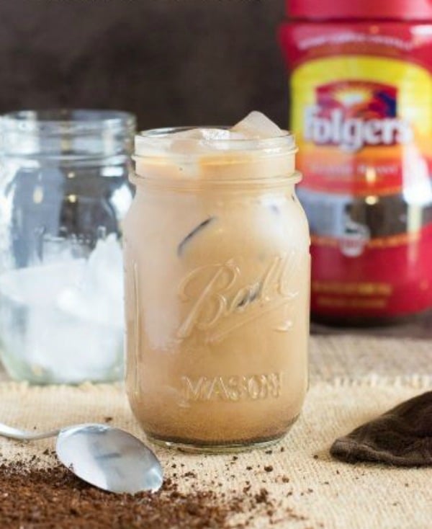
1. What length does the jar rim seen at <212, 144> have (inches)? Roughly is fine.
3 inches
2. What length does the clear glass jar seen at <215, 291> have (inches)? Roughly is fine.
5 inches
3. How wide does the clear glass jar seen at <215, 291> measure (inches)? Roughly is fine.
3 inches
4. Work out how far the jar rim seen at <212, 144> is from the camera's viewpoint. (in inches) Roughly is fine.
30 inches
